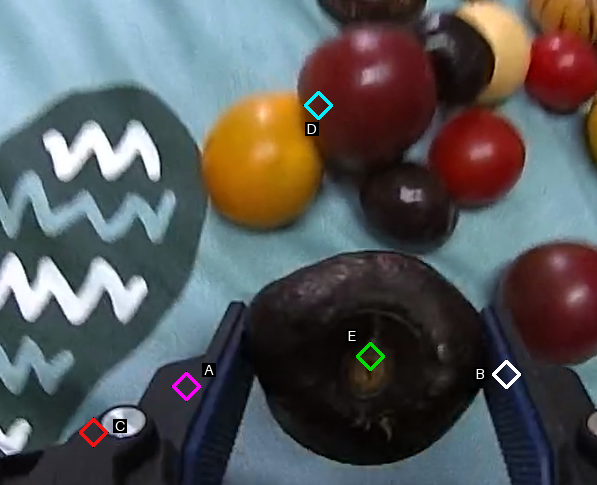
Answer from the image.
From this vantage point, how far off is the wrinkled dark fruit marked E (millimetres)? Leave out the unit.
107
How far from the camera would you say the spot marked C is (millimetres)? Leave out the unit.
80
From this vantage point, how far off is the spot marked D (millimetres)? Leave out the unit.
150
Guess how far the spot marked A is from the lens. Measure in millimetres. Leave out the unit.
95
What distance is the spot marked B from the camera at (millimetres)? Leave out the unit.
95
